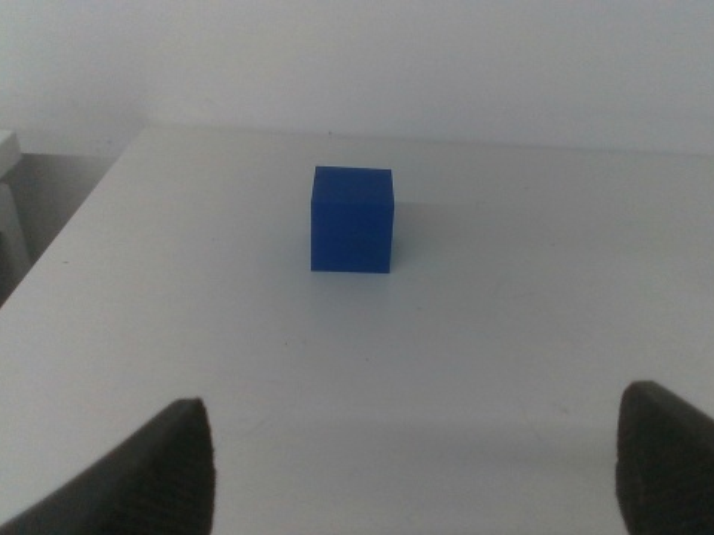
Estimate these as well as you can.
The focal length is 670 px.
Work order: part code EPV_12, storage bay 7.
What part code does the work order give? The work order gives the part code EPV_12.
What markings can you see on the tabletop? The pale surface has a few tiny dark specks scattered on it.
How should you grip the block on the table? Center your fingers on two opposite flat sides and close them gently until the block is held firmly.
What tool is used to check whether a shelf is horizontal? A spirit level.
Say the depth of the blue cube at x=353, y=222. 41.4 centimetres
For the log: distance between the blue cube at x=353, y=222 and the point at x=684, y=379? 20.9 centimetres
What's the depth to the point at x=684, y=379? 35.6 centimetres
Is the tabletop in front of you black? No, it's white.
